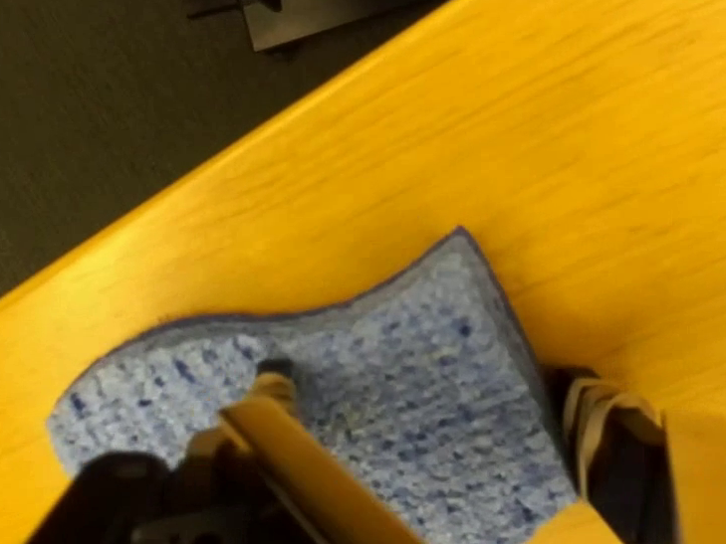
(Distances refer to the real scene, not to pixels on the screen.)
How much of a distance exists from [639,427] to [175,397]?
104mm

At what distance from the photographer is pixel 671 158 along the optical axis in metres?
0.160

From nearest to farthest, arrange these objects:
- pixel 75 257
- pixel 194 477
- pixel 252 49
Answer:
pixel 194 477 < pixel 75 257 < pixel 252 49

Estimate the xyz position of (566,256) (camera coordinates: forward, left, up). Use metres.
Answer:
(0.167, -0.044, 0.003)

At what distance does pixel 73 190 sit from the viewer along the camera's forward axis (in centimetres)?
125.6

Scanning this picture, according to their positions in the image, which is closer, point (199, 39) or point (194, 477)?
point (194, 477)

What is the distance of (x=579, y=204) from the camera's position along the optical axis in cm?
16.4

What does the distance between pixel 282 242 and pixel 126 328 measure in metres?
0.049

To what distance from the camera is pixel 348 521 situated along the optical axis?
91 millimetres

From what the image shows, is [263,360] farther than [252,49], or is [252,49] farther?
[252,49]

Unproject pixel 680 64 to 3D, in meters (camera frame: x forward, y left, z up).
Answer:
(0.155, -0.063, 0.042)

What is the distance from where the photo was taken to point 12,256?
4.295 feet

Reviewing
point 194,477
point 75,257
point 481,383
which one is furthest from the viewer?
point 75,257

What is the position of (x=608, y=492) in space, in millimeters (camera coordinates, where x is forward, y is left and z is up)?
(151, -49, -45)

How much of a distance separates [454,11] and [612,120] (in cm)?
4.0

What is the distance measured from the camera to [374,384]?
16.6 centimetres

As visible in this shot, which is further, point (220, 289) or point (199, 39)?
point (199, 39)

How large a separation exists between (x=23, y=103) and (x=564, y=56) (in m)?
1.275

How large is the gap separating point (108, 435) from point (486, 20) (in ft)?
0.440

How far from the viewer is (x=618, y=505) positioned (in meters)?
0.148

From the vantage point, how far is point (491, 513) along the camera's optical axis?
0.175m

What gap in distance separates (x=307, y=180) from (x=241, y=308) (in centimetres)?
3.6

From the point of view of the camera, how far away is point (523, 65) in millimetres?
159
